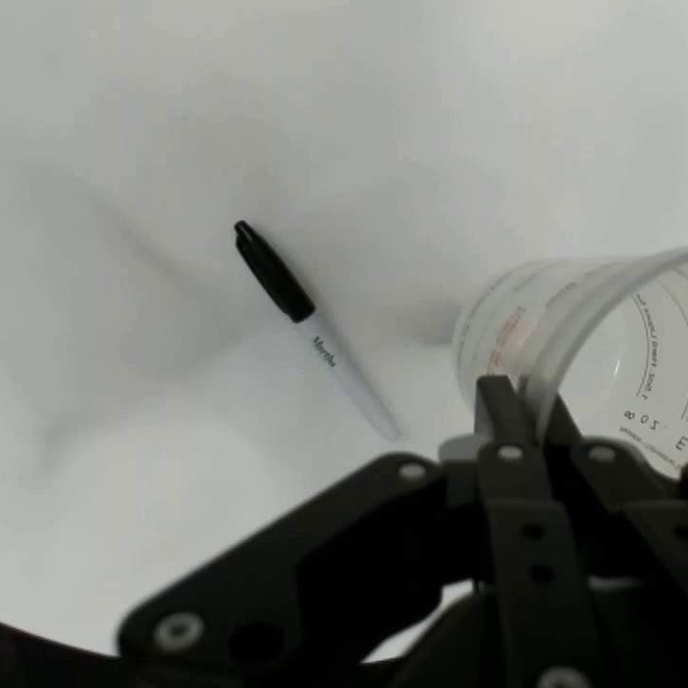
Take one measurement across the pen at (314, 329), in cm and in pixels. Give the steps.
True span ≈ 14.2 cm
Endpoints: (235, 224), (397, 439)
Apparent span = √((397 − 235)² + (439 − 224)²) = 269 px
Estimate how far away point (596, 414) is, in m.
0.272
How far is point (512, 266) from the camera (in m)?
0.354
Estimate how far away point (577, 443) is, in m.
0.133
